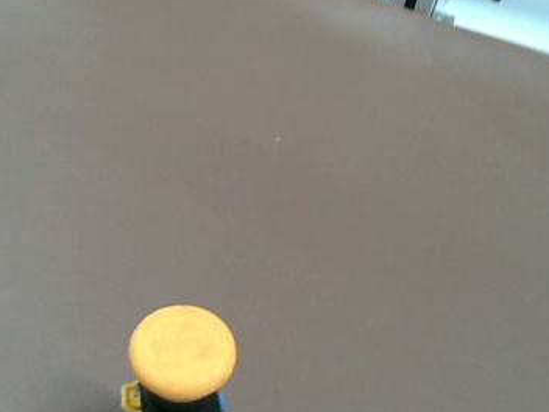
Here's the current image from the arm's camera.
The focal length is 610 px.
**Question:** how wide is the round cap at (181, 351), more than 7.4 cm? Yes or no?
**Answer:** No.

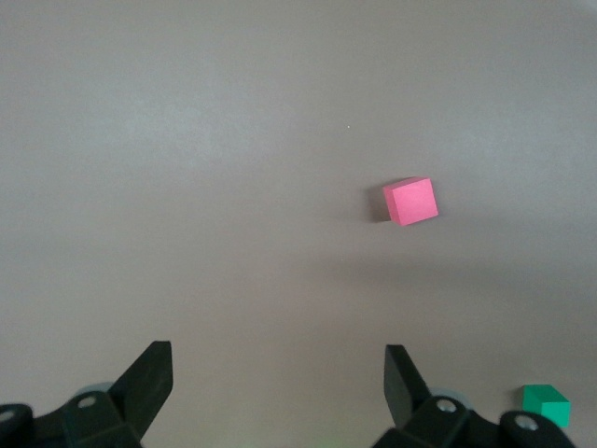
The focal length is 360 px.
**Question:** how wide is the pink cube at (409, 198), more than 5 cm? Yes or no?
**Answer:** Yes.

